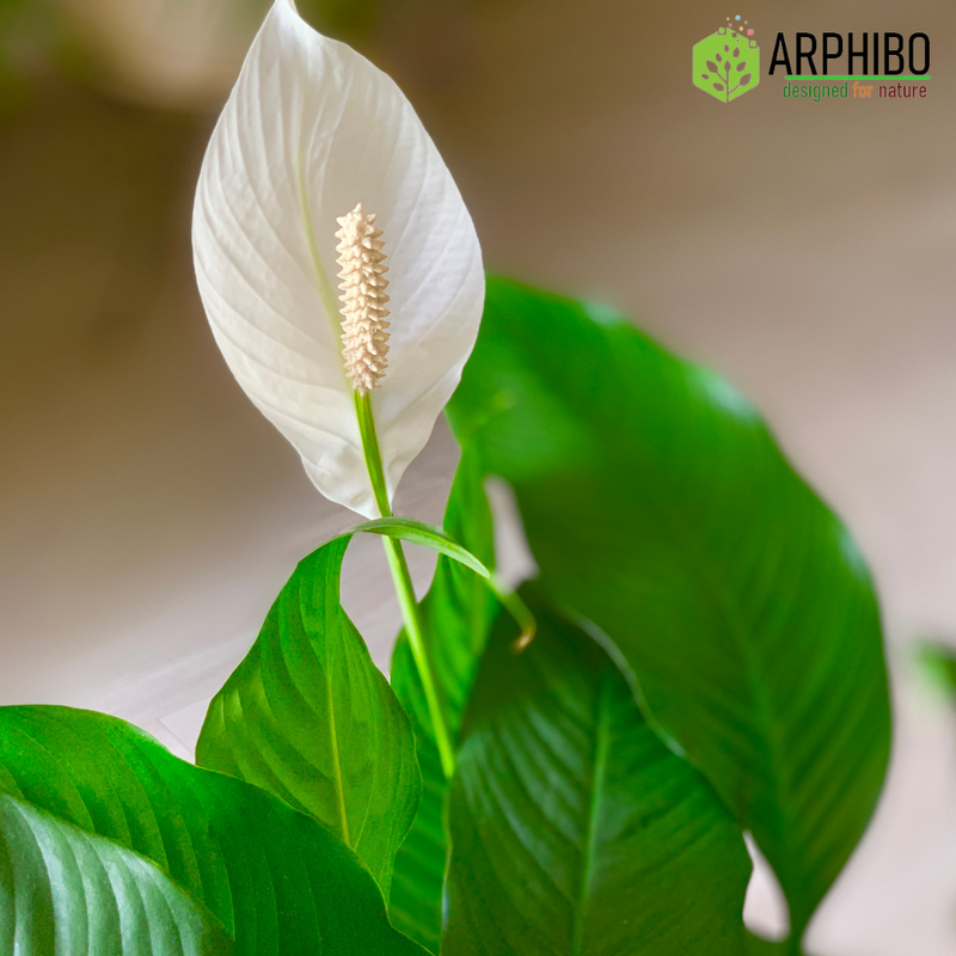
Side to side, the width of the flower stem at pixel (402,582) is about 0.4 centimetres.
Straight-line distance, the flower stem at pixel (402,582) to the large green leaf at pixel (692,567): 6.4 centimetres.
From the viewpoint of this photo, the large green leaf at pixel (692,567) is 31.2 centimetres away.
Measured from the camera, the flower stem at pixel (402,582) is 30.9 centimetres away.
